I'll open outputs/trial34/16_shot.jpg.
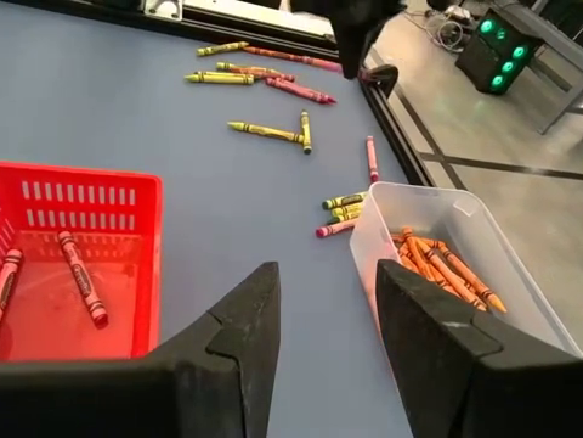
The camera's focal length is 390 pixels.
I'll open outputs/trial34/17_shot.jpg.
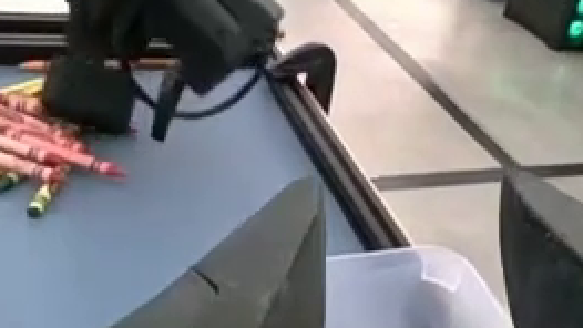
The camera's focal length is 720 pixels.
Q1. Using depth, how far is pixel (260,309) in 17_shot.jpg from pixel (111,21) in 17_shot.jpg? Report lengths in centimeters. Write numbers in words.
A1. forty-four centimetres

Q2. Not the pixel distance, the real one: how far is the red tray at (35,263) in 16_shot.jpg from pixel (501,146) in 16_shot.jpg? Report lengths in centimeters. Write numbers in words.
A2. two hundred seventy-eight centimetres

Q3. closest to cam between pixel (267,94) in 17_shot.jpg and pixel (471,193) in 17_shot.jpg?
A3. pixel (267,94) in 17_shot.jpg

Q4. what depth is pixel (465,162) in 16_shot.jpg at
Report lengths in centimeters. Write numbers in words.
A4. two hundred twenty-six centimetres

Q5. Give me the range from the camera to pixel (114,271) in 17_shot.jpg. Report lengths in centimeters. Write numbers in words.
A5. forty-two centimetres

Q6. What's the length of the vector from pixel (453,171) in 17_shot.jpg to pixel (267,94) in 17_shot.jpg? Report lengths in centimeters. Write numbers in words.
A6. one hundred sixty-five centimetres

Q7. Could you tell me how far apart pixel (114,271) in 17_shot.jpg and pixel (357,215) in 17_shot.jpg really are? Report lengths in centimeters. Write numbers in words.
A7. sixteen centimetres

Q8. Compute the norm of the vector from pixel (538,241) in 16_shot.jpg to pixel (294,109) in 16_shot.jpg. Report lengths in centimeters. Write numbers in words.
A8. one hundred eighty-nine centimetres

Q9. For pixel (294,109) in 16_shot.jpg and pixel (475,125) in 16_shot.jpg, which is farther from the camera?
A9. pixel (475,125) in 16_shot.jpg

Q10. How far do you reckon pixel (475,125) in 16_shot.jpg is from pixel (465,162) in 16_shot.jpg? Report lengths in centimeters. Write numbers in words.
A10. fifty-three centimetres

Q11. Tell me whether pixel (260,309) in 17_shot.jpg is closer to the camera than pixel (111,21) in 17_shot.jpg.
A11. yes

